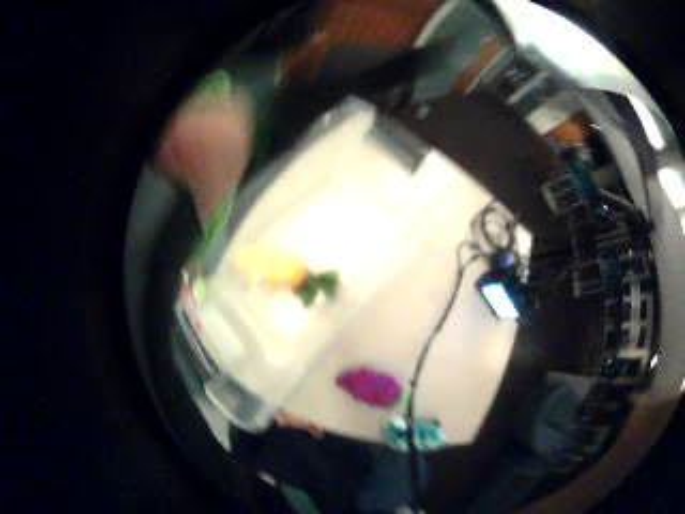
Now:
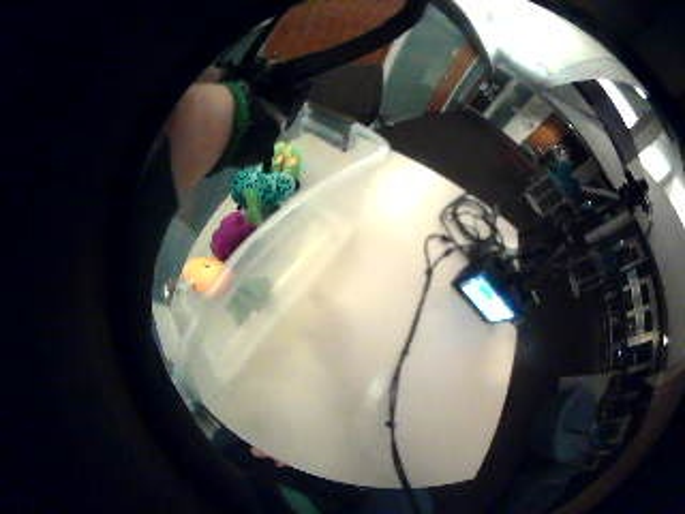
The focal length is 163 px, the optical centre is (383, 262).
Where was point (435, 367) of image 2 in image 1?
[456, 351]
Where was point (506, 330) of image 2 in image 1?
[510, 325]
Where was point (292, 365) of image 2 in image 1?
[349, 351]
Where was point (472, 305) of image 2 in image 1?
[487, 303]
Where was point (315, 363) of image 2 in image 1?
[368, 348]
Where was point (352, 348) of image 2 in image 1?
[397, 335]
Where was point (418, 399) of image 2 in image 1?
[442, 376]
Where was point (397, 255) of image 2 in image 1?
[432, 260]
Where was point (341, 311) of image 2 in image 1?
[389, 307]
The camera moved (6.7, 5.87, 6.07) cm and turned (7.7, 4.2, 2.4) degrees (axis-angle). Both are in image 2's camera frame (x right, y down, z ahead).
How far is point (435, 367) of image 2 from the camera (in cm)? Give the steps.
In image 1: (456, 351)
Lens distortion: too large to triangulate
Depth by eye: about 26.8 cm
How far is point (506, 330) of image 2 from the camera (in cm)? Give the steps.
In image 1: (510, 325)
Lens distortion: too large to triangulate
Depth by eye: about 31.6 cm
